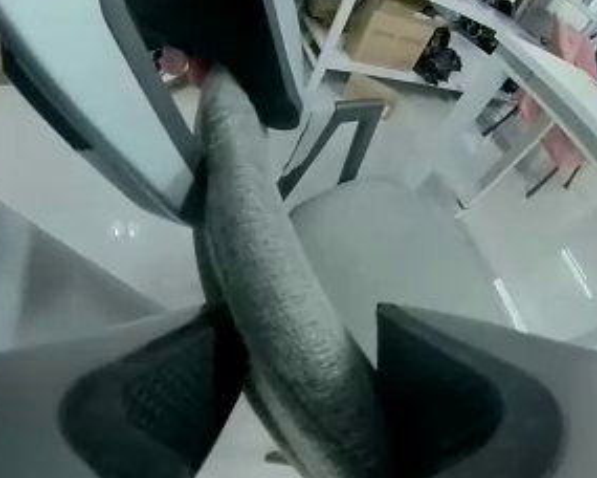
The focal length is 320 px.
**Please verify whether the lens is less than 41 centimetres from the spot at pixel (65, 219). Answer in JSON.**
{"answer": false}

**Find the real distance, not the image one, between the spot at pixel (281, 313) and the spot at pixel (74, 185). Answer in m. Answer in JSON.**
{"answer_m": 1.065}

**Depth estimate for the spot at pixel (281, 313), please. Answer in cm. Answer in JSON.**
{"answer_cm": 10.3}

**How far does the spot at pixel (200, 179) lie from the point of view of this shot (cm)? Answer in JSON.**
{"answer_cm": 10.0}

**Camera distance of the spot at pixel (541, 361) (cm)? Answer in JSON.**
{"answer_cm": 6.2}

